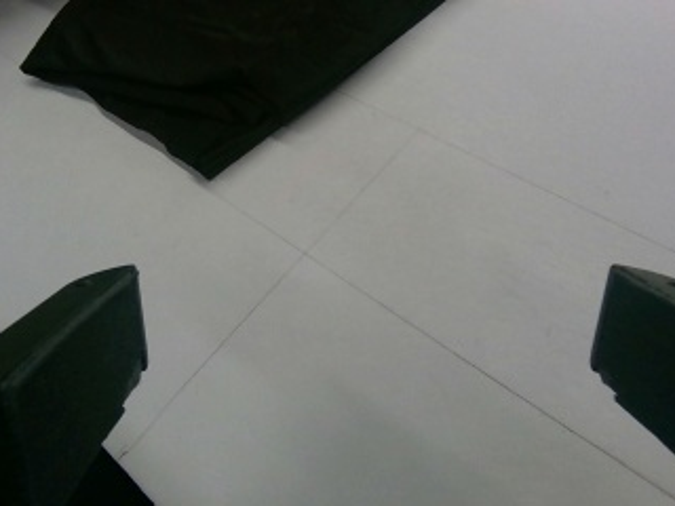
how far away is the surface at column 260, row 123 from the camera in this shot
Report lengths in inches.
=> 9.5
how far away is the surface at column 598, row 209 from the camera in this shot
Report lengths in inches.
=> 8.3
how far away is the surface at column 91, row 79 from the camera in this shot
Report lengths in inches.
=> 10.4
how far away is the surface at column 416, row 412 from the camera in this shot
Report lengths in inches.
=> 6.7
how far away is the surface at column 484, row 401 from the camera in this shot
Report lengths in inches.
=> 6.7
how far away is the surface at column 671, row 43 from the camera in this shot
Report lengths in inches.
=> 10.6
